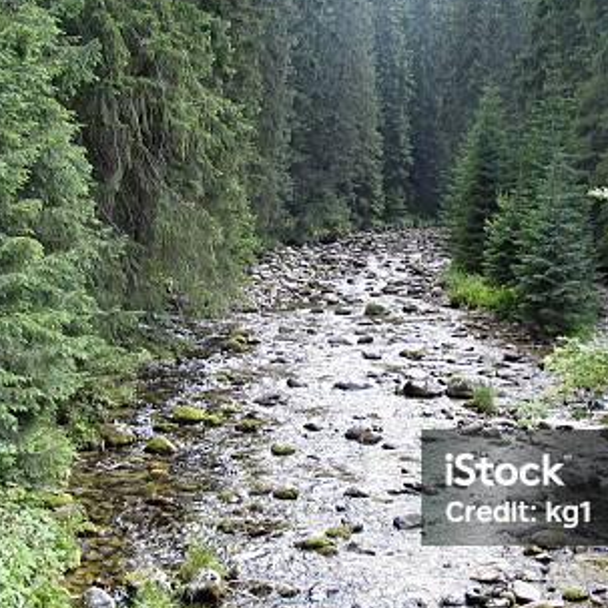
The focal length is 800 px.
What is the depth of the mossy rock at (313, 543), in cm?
735.2
